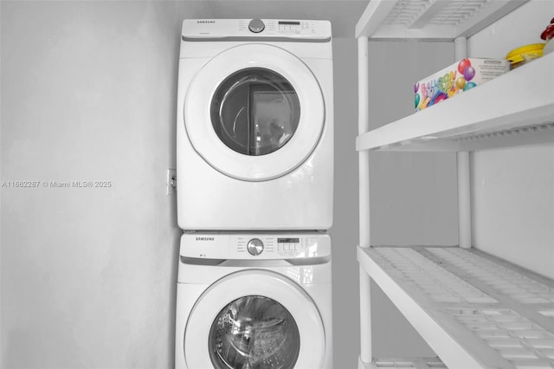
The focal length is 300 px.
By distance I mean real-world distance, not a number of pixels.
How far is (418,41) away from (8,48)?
133cm

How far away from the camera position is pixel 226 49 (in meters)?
1.33

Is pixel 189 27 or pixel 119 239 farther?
pixel 189 27

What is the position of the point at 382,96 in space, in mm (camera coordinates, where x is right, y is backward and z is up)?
(612, -1755, 511)

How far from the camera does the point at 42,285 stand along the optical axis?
768 mm

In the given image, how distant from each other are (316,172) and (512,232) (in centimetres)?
71

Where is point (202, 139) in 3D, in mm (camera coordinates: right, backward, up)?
(-317, -1292, 191)

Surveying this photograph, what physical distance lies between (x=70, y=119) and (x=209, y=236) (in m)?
0.69

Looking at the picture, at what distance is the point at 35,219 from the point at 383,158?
1620mm

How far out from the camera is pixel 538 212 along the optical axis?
0.86 meters

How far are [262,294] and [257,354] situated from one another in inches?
12.8

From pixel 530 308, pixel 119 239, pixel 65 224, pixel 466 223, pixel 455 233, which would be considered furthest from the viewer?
pixel 455 233

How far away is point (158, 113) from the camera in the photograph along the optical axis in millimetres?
1268

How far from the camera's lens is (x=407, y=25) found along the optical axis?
3.84 feet

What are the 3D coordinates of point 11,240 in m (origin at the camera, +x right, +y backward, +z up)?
(-0.63, -0.71, -0.13)

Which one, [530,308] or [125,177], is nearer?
[530,308]

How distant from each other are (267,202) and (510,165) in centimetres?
87

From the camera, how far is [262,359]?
1338 mm

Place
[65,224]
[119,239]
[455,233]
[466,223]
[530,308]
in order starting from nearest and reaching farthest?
1. [530,308]
2. [65,224]
3. [119,239]
4. [466,223]
5. [455,233]

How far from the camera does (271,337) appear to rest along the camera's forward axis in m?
1.36

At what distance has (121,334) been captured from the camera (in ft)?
3.32

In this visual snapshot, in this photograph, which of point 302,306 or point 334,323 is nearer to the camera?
point 302,306

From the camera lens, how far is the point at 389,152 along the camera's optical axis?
1790 millimetres
